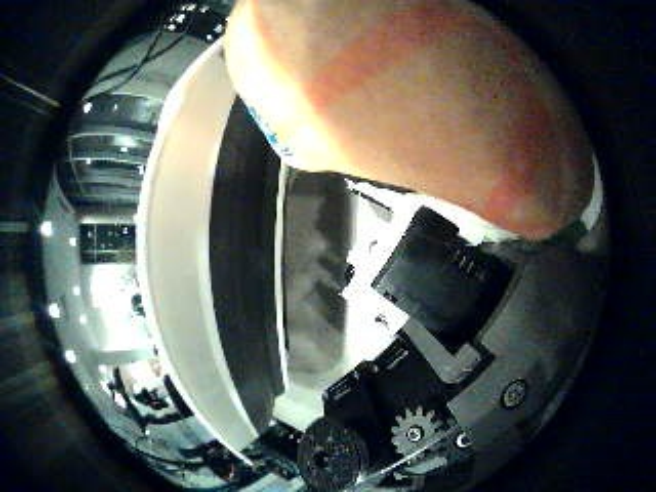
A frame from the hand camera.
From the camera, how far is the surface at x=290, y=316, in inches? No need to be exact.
About 6 inches.
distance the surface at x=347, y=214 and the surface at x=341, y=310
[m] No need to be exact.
Close to 0.09 metres.
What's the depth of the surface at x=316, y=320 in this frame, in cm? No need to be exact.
The camera is 15 centimetres from the surface at x=316, y=320.
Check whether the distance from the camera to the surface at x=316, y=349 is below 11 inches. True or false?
True.
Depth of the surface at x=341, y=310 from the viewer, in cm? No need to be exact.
It's about 14 centimetres away.
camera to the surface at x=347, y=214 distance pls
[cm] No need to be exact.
Looks like 13 centimetres.
